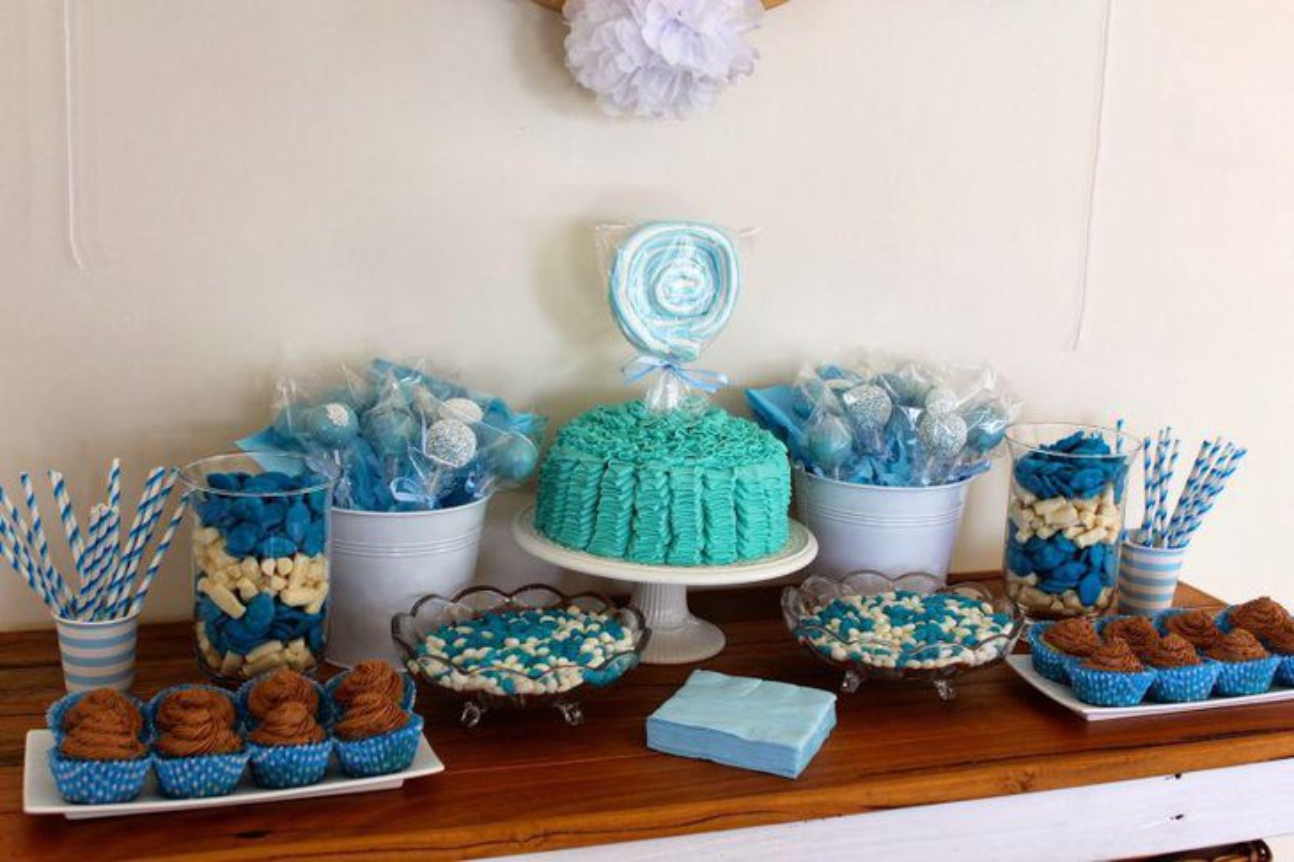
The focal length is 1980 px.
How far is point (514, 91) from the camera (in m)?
1.864
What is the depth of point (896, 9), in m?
1.975
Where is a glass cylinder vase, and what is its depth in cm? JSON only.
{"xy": [259, 563], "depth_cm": 164.8}
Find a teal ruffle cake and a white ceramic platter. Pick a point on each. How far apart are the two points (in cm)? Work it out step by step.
Teal ruffle cake: pixel (665, 486), depth ≈ 173.1 cm
White ceramic platter: pixel (158, 806), depth ≈ 148.1 cm
Difference across the image ≈ 44.7 cm
Depth difference = 173.1 − 148.1 = 25.0 cm
Straight-line distance = √(difference across the image² + depth difference²) = √(44.7² + 25.0²) = 51.2 cm
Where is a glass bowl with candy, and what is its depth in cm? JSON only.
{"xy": [520, 646], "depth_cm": 167.9}
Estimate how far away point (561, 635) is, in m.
1.703
